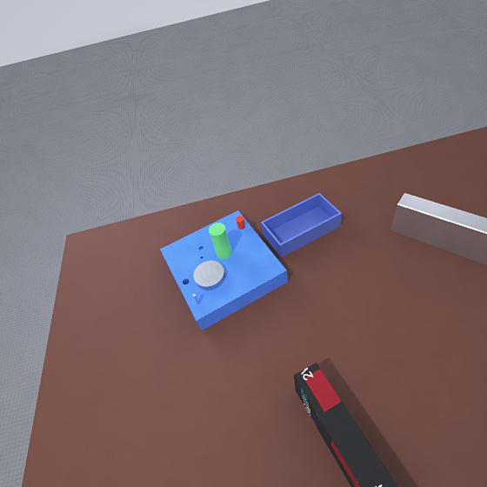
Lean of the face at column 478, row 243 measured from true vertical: 0°
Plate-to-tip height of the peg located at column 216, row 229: 2.4 inches
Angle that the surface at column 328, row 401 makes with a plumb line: 90°
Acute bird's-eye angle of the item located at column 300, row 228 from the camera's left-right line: 28°
